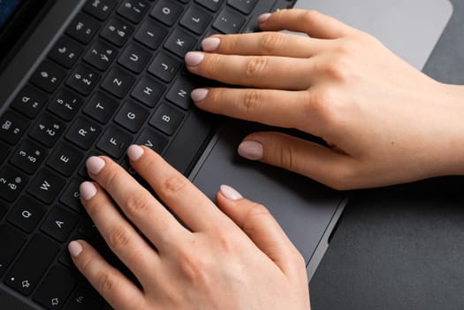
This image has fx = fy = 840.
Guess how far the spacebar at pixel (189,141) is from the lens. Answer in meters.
Looks like 0.50 m.
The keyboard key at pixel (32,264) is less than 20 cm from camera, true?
No.
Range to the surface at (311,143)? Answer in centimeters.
Roughly 49 cm.
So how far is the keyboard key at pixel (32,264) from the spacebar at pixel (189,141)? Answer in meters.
The distance is about 0.11 m.
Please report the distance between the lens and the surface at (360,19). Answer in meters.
That's 0.53 m.
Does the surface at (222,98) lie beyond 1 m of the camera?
No.
